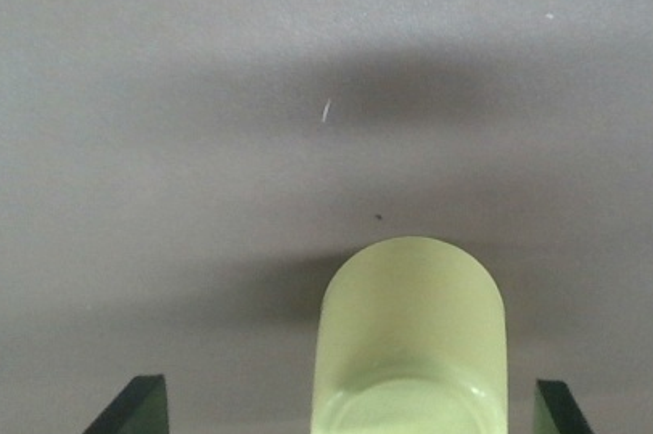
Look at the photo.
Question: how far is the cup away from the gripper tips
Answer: 1.5 cm.

